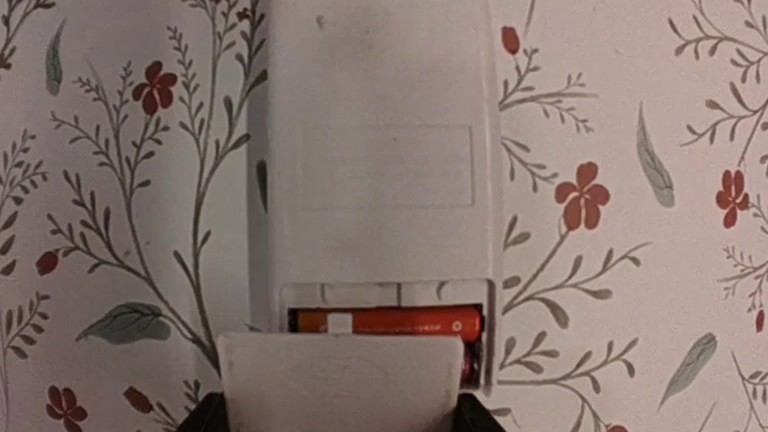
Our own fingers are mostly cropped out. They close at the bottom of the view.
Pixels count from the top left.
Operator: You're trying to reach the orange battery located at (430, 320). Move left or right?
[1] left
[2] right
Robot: 2
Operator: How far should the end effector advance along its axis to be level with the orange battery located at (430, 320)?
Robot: 1.4 centimeters
